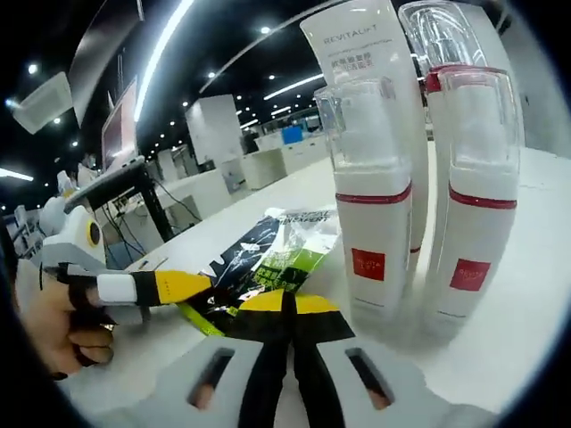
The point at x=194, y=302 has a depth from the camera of 155 mm.
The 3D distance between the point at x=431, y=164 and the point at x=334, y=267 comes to 358 mm.
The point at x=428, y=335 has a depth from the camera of 72 mm.
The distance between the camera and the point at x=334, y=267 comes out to 173 mm.
